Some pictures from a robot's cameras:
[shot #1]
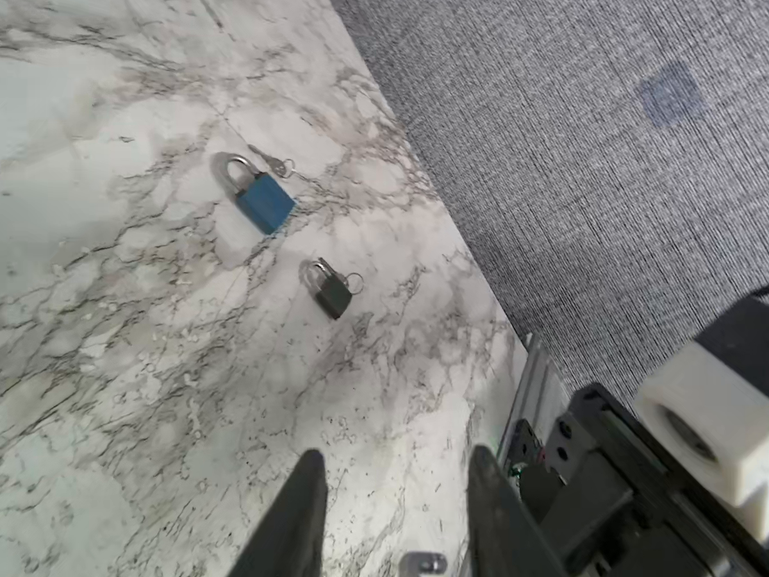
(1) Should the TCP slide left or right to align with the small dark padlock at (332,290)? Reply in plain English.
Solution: left
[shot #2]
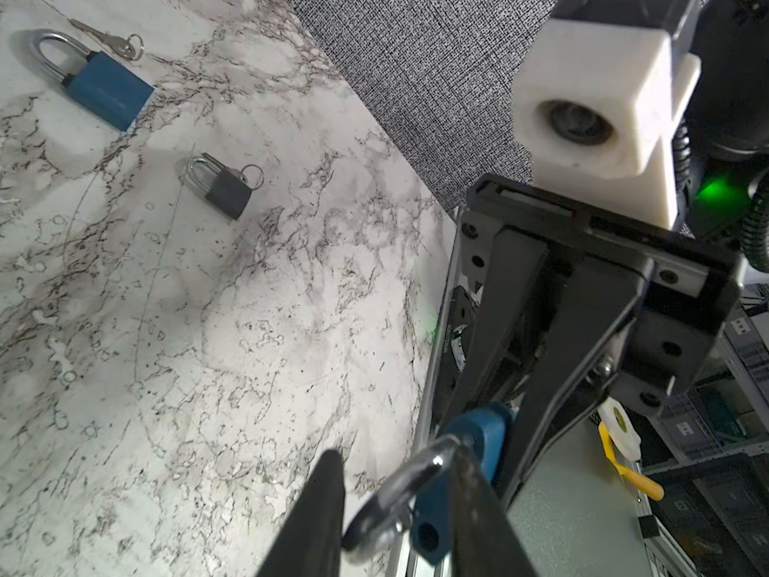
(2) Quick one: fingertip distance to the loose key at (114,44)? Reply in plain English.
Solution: My estimate: 0.363 meters.
